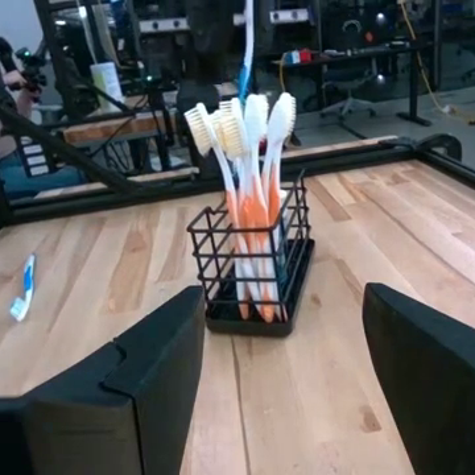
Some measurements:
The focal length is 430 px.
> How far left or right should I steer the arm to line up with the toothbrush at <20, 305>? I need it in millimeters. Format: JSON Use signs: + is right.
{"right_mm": -252}
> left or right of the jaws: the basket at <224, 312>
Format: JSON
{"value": "left"}
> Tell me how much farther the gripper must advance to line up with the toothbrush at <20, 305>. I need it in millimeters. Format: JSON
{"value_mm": 293}
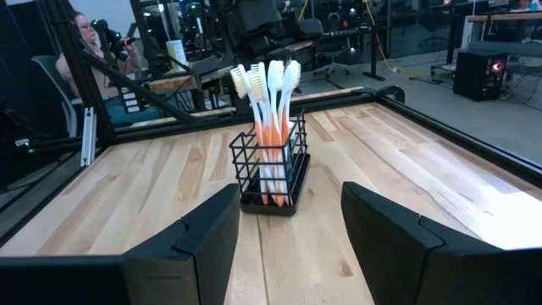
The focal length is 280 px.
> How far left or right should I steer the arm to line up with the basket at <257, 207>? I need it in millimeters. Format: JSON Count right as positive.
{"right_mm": -28}
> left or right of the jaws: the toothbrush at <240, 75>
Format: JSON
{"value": "left"}
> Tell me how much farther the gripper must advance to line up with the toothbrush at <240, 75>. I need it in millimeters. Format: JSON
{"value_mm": 217}
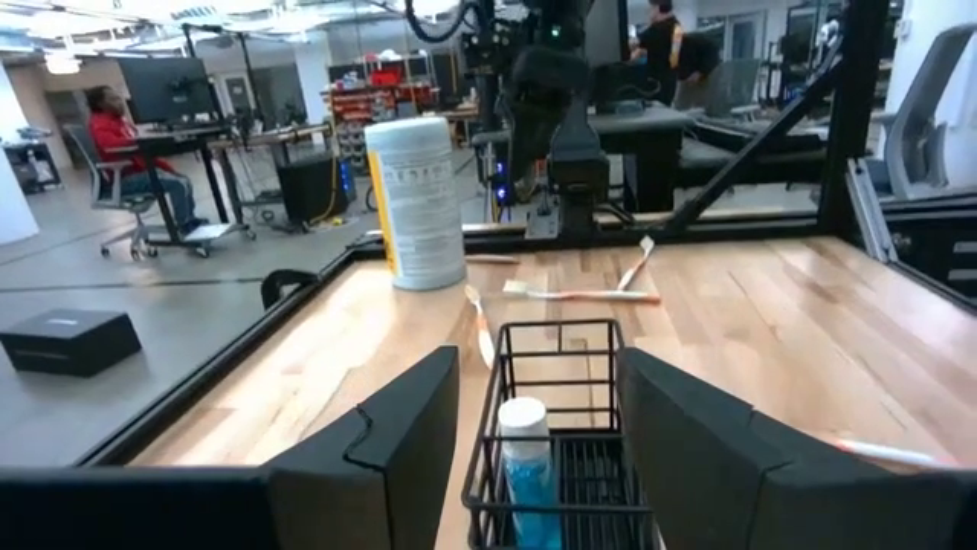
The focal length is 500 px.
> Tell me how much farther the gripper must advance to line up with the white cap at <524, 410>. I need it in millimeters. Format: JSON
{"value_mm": 113}
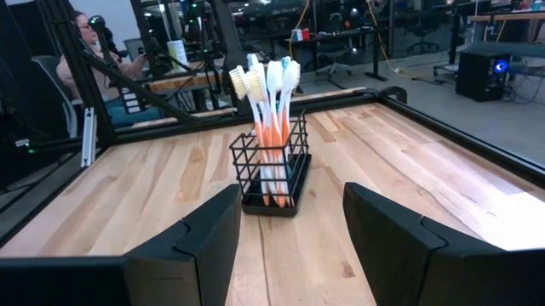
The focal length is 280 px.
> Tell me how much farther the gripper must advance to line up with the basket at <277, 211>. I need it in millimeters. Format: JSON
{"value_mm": 214}
